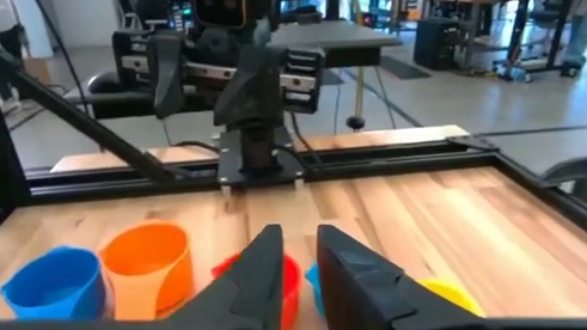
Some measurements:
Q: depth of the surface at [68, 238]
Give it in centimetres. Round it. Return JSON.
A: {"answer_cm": 46}
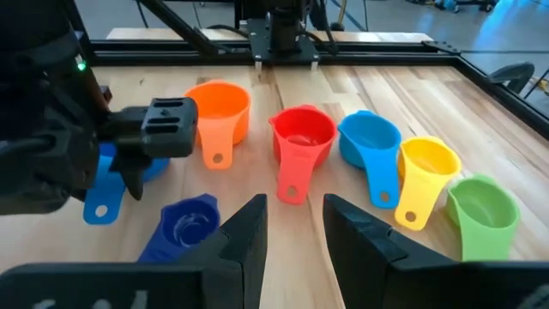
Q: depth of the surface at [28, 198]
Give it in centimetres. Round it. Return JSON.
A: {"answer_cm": 15}
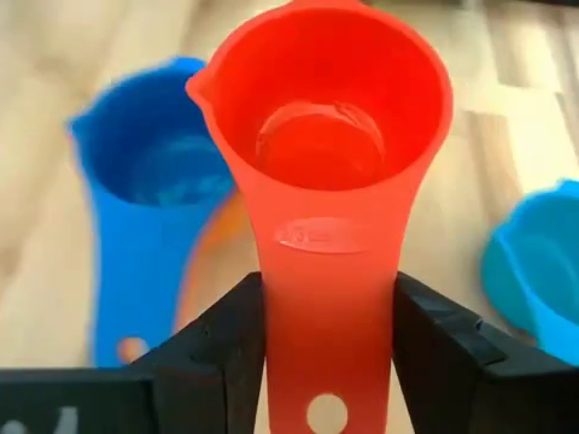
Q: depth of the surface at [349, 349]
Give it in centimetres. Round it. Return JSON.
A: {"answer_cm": 10}
